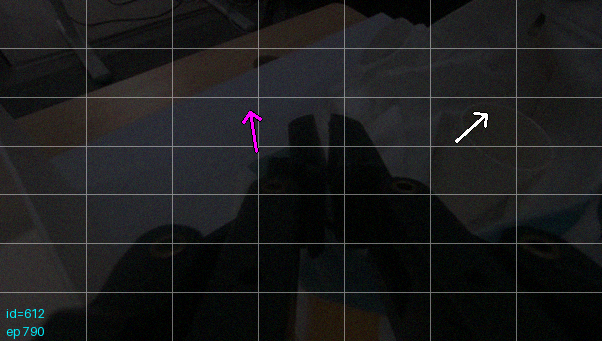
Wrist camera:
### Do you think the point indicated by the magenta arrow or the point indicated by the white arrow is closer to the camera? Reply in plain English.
Looking at the point indicated by the magenta arrow and the point indicated by the white arrow, what sits nearer the lens is the point indicated by the white arrow.

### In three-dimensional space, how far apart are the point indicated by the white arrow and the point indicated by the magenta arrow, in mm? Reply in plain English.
From the point indicated by the white arrow to the point indicated by the magenta arrow it is 241mm.

